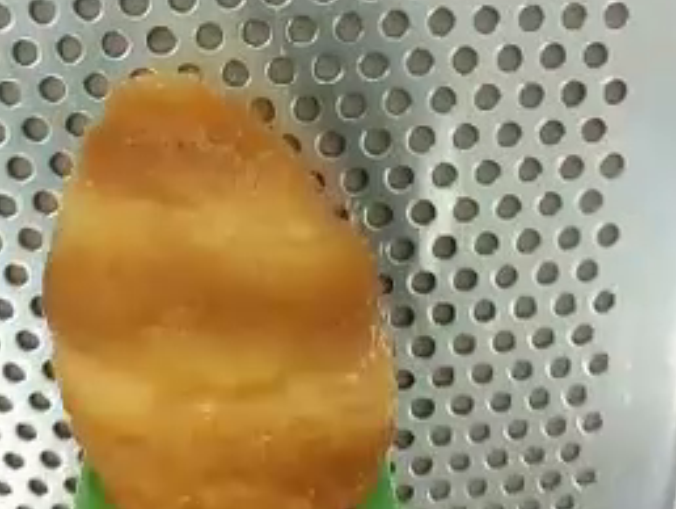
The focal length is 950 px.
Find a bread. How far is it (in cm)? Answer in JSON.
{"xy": [210, 289], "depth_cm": 11.4}
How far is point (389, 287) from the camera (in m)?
0.179
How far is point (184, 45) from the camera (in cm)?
16.2
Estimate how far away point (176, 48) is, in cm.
16.3
